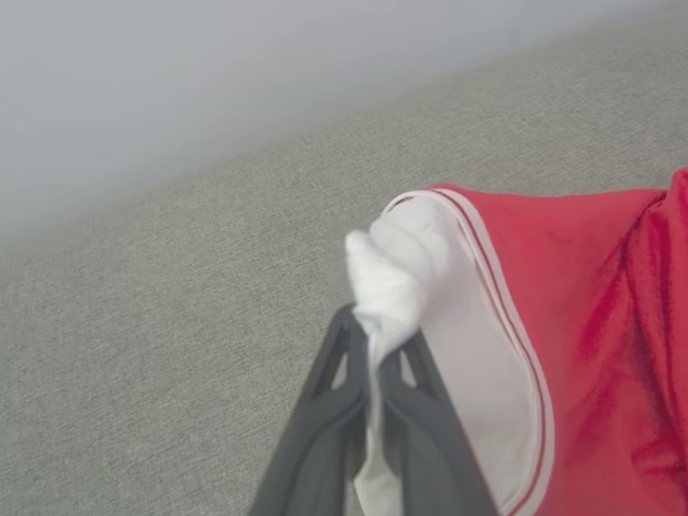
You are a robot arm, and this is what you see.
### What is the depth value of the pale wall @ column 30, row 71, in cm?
48.2 cm

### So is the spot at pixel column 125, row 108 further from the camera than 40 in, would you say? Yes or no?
no

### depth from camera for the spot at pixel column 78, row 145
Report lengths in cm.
54.0 cm

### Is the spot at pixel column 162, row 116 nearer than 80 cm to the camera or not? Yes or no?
yes

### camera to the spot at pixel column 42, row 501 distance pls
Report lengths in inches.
10.0 in

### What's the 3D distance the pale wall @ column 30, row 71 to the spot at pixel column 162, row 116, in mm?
114 mm

